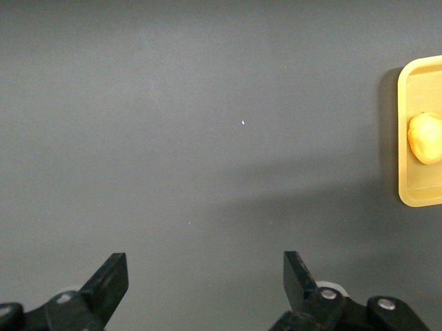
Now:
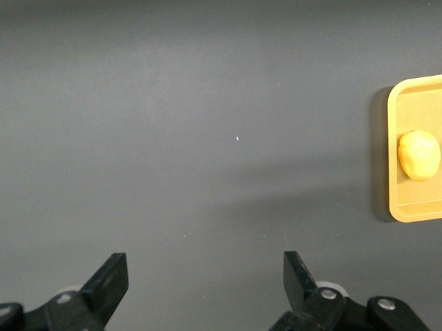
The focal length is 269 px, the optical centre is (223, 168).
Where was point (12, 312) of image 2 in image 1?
on the gripper
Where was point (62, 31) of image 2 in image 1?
[63, 12]
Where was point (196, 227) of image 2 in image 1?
[201, 214]
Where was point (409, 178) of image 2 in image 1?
[419, 162]
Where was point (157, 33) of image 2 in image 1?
[161, 14]
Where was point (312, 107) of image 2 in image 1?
[319, 90]
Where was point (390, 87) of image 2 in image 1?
[400, 68]
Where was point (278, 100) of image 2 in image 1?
[285, 82]
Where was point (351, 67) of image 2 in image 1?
[360, 48]
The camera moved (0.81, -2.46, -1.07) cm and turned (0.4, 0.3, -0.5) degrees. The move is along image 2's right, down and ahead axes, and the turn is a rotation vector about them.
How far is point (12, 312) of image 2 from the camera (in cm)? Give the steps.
In image 1: it moves with the camera, so can't triangulate
Depth ≈ 9.6 cm
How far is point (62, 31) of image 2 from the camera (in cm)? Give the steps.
In image 1: (63, 12)
Lens distortion: small
Without the rotation = (63, 12) rotated by (-0.4, -0.3, 0.5) degrees = (63, 13)
Disparity in y = 13 - 31 = -18 px
Pixels from centre = 13 - 168 = -155 px
Depth = (focal length · move down - pixels from centre · move ahead) / disparity = (269 · (-2.46) - (-155) · (-1.07)) / (-18) = (-661.74 - 165.85) / (-18) = -827.59 / (-18) = 46.0 cm
